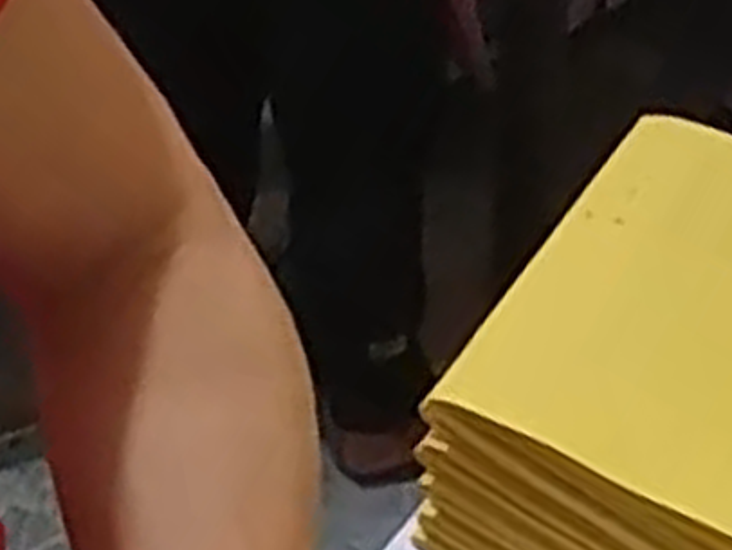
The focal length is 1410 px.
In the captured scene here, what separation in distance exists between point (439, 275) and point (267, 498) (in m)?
1.216

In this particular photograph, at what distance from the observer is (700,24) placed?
190.7 centimetres

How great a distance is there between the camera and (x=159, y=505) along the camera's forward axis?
344 millimetres

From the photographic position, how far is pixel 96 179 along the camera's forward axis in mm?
341

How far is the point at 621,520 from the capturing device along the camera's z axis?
42.0 centimetres

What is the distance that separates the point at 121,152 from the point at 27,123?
0.025m

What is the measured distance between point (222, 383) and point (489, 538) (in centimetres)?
15.3

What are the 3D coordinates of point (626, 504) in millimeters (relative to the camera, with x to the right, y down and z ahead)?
(77, 68, 415)

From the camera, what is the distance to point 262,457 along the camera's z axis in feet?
1.171

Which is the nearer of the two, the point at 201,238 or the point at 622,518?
the point at 201,238

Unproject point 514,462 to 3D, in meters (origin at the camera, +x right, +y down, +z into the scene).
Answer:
(0.046, 0.057, 0.431)

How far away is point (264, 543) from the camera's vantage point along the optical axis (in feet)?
1.148

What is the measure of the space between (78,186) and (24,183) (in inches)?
0.50

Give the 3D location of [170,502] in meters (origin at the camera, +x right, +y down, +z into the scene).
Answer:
(-0.047, 0.055, 0.344)

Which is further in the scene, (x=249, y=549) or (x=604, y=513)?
(x=604, y=513)

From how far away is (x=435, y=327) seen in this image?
1.548 m

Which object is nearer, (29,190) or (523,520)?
(29,190)

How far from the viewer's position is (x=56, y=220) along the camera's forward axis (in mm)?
338

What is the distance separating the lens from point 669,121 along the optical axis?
0.517m

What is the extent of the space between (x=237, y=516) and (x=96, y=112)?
104mm

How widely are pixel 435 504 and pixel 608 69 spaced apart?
1572mm
